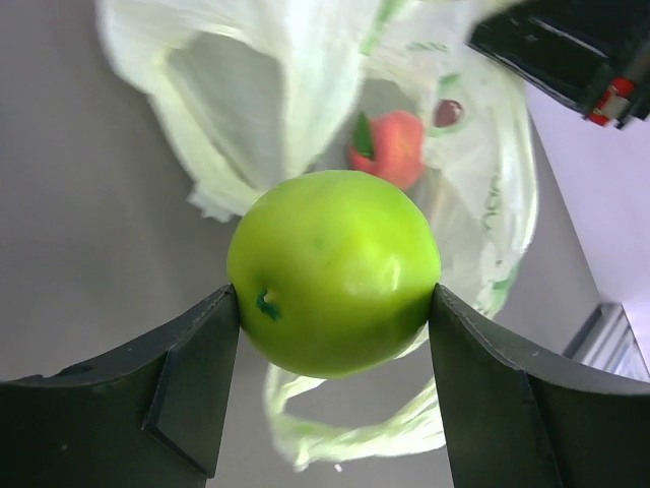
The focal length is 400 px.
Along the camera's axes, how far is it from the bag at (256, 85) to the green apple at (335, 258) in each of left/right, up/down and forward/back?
right 66 millimeters; down 144 millimeters; back 225 millimeters
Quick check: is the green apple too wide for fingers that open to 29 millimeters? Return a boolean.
true
